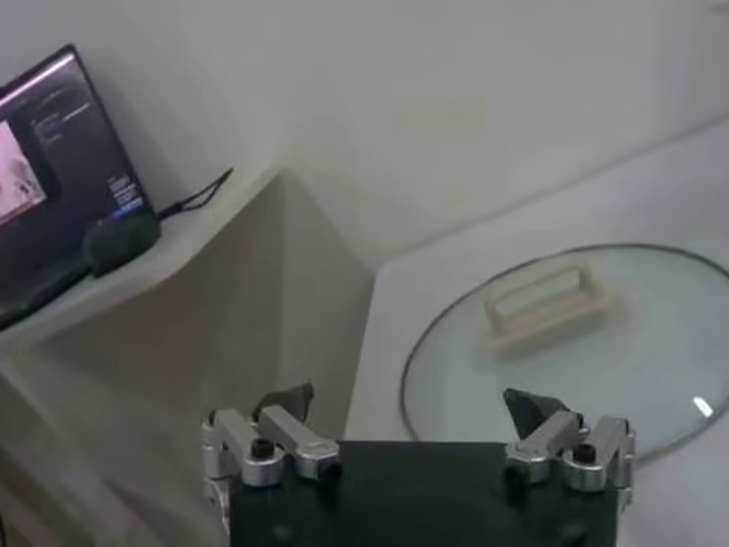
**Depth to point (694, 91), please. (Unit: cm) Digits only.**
57.8

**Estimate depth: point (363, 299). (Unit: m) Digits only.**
0.771

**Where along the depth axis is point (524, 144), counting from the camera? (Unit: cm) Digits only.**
63.4

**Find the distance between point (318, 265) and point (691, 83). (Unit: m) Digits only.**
0.550

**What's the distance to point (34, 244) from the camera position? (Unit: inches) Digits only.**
28.1

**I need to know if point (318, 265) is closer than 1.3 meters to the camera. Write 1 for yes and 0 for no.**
1

